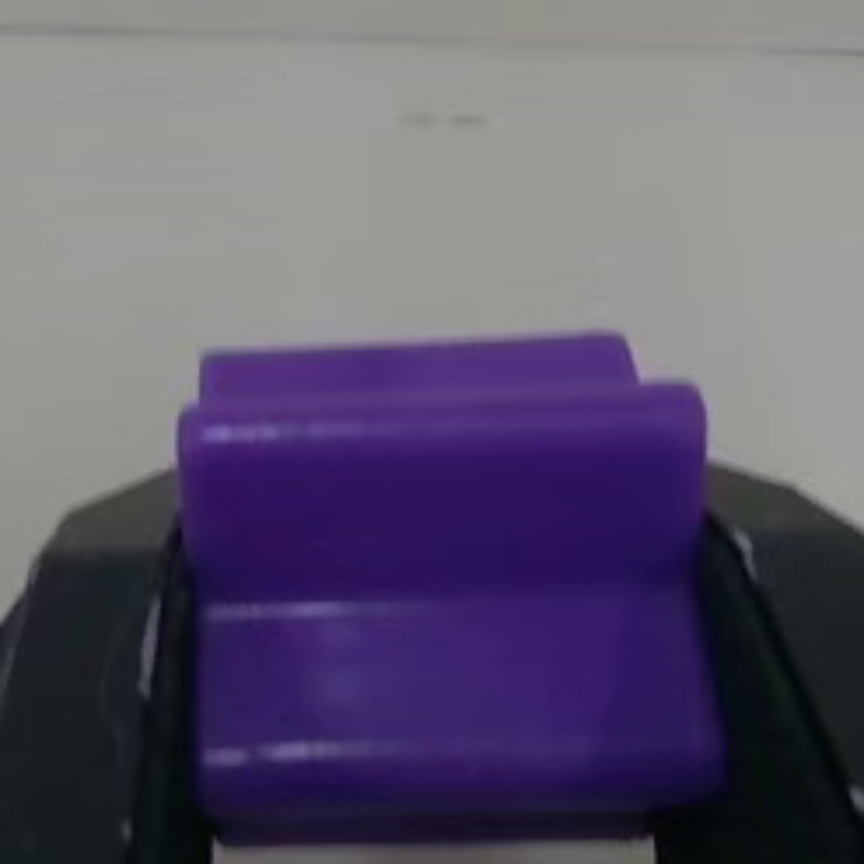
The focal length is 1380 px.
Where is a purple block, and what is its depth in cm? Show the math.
Position in the image: (438, 533)
Endpoints: (437, 343), (462, 832)
Span in pixels = sqrt((462 - 437)^2 + (832 - 343)^2) = 490 px
Real span: about 2.9 cm
Depth = focal length * real span / span in pixels = 1380 * 2.9 / 490 = 8.2 cm
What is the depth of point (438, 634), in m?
0.08
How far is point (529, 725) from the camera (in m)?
0.07
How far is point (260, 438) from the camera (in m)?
0.08
